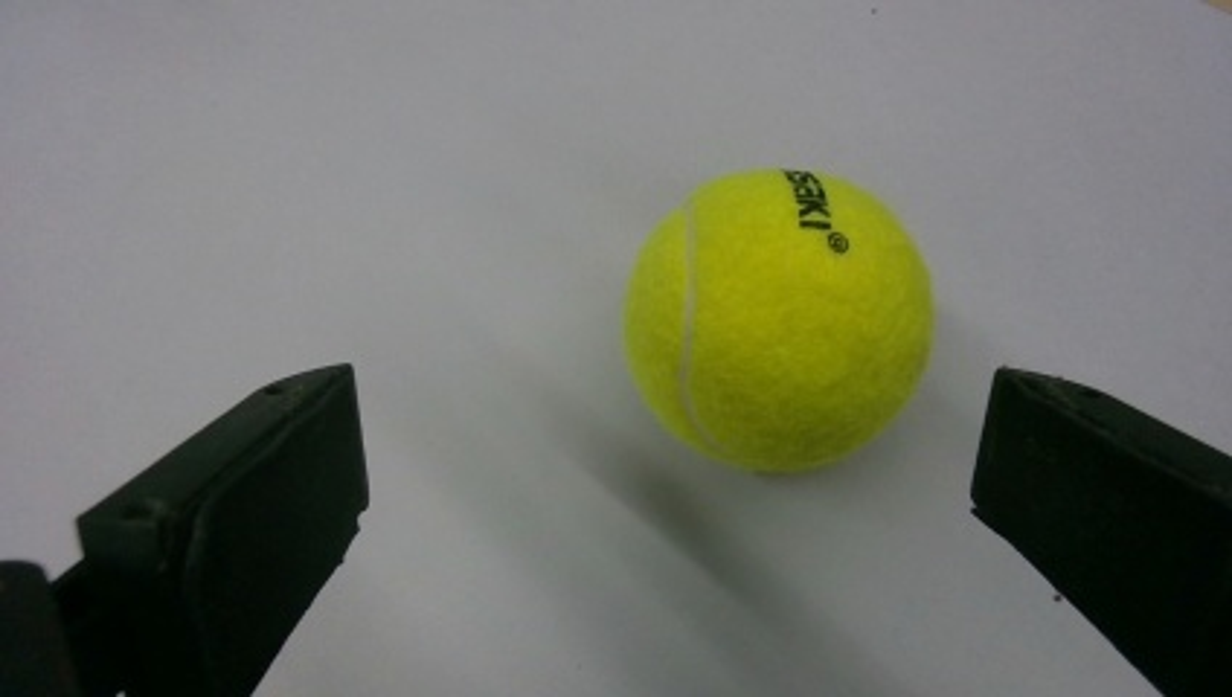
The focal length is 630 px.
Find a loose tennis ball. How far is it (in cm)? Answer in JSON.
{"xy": [777, 323], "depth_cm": 11.0}
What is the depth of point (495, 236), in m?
0.192
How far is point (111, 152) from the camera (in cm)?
21.0
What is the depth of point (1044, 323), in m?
0.175
